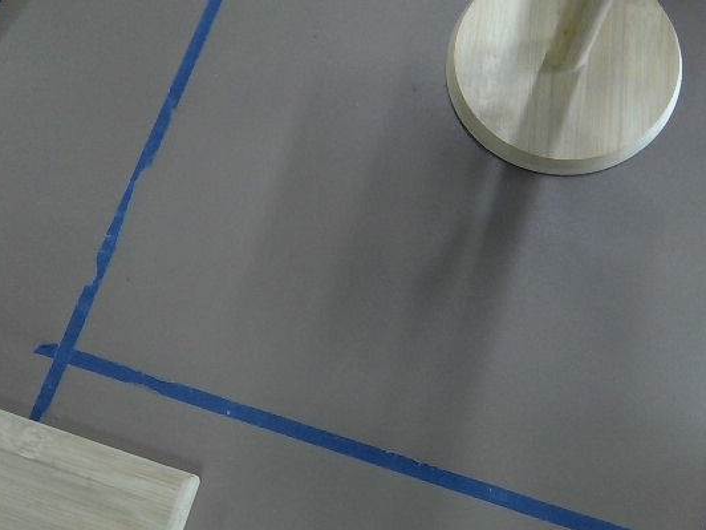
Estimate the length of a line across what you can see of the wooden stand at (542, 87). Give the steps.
Physical size ≈ 14.5 cm
Edge pixels: (449, 87), (678, 87)
Size in the image = 678 − 449 = 229 px
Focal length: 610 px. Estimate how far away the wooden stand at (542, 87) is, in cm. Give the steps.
Distance from the camera = focal length × physical size / size in the image = 610 × 14.5 / 229 = 38.6 cm
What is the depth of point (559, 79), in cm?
39.3
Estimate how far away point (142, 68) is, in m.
0.421
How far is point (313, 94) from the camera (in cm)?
41.1
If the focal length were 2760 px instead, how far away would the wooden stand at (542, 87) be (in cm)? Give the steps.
Distance from the camera = focal length × physical size / size in the image = 2760 × 14.5 / 229 = 174.8 cm
